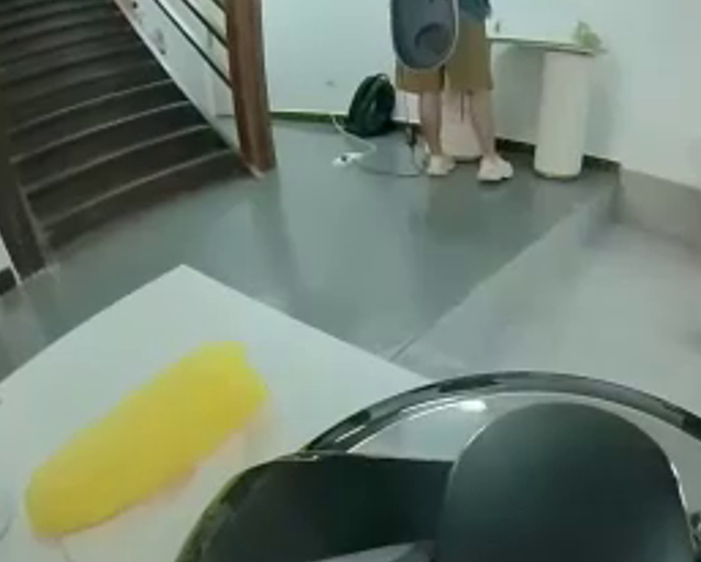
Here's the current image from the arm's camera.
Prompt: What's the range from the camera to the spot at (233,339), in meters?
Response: approximately 0.367m

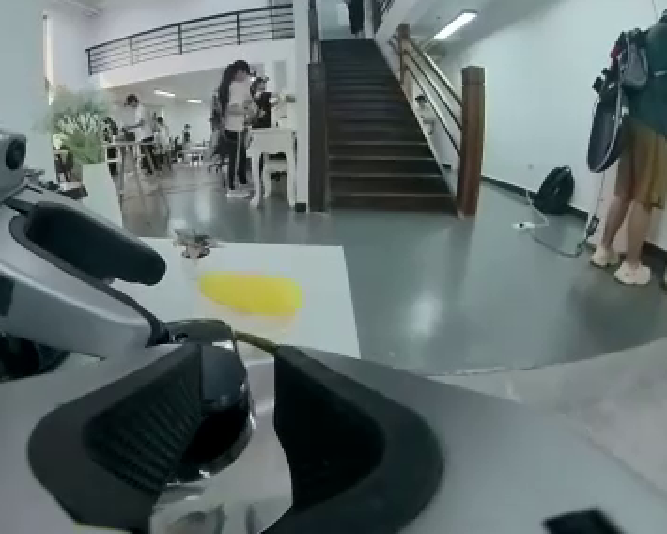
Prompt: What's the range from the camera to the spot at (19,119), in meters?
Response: approximately 0.475m

